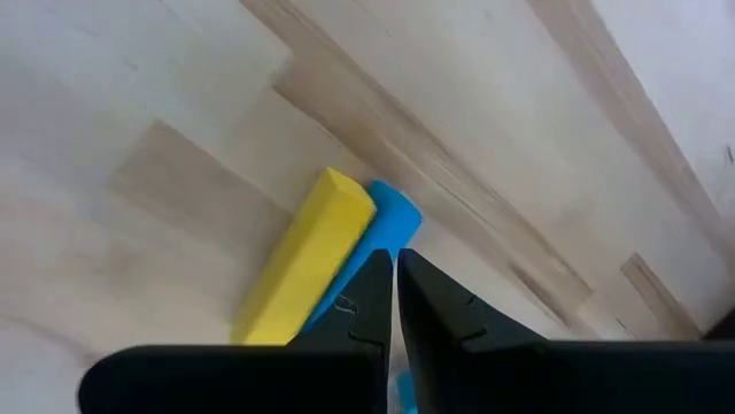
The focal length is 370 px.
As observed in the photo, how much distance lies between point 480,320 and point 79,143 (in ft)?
0.416

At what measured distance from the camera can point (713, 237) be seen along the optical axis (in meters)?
0.198

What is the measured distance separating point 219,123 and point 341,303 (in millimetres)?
81

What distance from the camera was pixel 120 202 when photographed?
12.4 centimetres

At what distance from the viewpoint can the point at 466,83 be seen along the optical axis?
0.138 m

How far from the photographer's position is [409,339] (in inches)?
3.54

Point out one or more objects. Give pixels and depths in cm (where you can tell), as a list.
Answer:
- blue block (370, 248)
- yellow block (301, 259): 12.0 cm

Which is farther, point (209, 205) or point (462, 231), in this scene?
point (462, 231)

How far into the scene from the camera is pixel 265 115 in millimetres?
126

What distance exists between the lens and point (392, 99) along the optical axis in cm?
13.3

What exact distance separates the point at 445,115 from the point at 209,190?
0.089 metres

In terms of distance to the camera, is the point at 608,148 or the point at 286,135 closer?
the point at 286,135

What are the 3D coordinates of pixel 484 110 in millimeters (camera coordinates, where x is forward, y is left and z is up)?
(143, -45, 36)

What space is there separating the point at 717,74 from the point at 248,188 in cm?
20.4

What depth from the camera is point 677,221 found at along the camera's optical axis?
0.616ft

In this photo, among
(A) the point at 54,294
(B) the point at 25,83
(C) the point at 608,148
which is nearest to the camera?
(B) the point at 25,83

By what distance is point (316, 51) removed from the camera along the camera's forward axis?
122 millimetres

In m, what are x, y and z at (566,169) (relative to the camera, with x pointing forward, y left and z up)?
(0.161, -0.087, 0.015)
